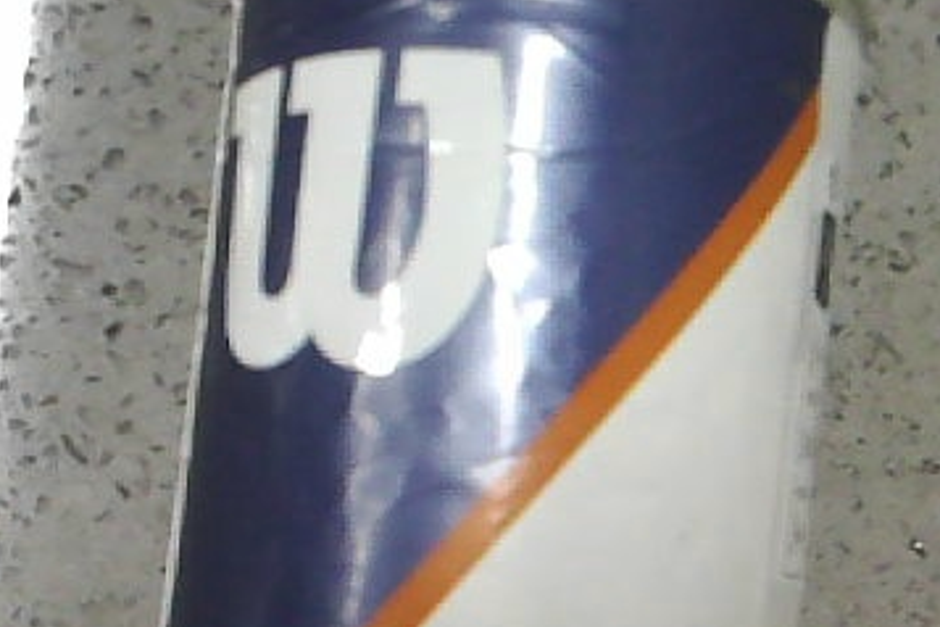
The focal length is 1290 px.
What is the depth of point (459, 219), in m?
0.114
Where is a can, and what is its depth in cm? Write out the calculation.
Pixel: (517, 544)
Edges: (181, 508), (795, 583)
Apparent size = sqrt((795 - 181)^2 + (583 - 508)^2) = 619 px
True size: about 6.0 cm
Distance = focal length * true size / apparent size = 1290 * 6.0 / 619 = 12.5 cm
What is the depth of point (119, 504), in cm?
17.7
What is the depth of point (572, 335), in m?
0.115
